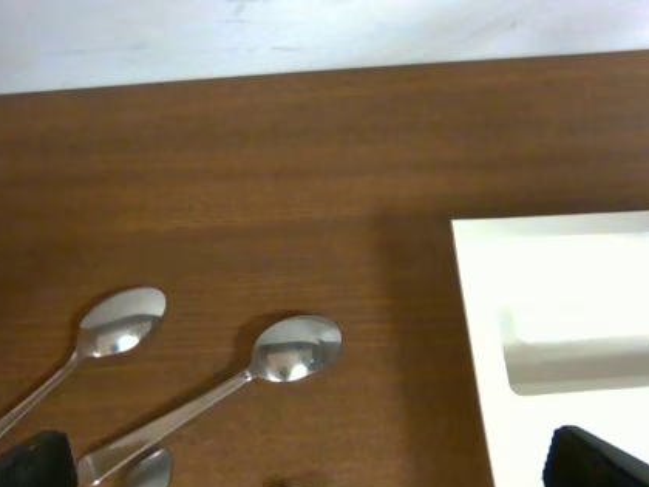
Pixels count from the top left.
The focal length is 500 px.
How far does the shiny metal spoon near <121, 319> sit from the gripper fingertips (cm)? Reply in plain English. 28.0 cm.
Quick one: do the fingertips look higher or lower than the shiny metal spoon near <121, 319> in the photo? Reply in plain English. The fingertips are lower in the photo.
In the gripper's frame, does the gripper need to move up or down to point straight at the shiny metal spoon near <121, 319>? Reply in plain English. Go down.
